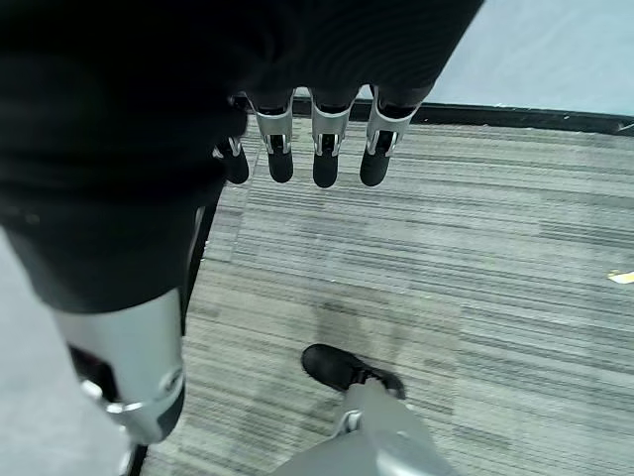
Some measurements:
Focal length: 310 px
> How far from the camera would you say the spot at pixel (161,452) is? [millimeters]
621
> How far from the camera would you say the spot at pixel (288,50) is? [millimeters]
62
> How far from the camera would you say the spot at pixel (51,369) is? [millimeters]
449
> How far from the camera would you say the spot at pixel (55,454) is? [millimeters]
476
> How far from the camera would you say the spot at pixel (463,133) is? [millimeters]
651
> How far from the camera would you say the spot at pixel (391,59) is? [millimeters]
70
